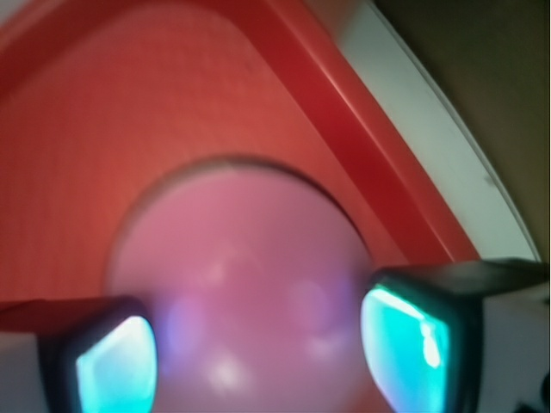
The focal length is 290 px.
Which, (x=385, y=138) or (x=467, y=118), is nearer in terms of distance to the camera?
(x=385, y=138)

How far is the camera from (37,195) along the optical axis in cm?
9.1

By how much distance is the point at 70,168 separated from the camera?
93 millimetres

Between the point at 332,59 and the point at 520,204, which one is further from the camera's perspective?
the point at 520,204

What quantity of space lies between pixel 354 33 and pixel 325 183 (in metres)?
0.06

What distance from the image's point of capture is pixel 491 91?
0.10 metres

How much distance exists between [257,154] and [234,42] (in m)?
0.04

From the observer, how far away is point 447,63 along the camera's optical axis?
0.346 feet

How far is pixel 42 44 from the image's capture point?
0.299 feet

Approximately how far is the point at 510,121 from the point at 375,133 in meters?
0.06

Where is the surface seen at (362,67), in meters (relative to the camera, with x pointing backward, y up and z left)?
(-0.112, 0.058, -0.041)

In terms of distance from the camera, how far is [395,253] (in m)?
0.11

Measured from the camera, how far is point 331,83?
9.0cm

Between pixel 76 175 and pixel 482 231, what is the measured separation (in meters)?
0.16

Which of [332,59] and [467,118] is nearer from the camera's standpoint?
[332,59]

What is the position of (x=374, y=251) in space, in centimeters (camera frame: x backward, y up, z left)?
(-10.6, -1.6, -4.2)

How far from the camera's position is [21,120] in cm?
9.1
